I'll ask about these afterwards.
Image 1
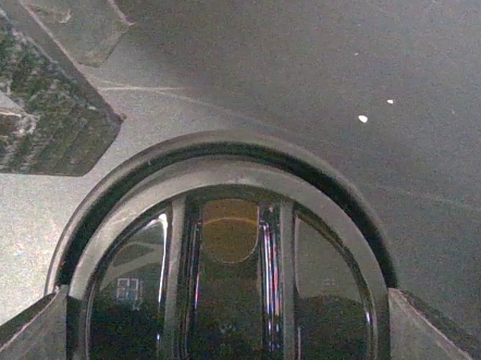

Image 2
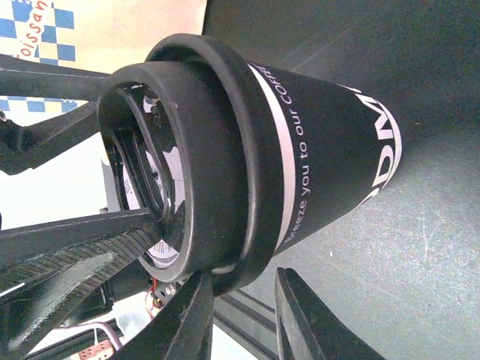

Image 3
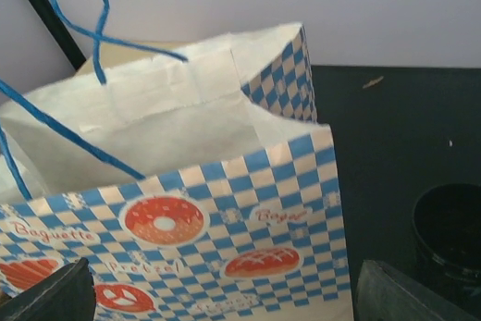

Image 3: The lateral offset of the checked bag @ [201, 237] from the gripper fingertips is 0.5 inches left.
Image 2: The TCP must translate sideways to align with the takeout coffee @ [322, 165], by 0.9 inches right.
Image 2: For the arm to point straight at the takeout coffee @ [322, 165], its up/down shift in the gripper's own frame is 1.5 inches up.
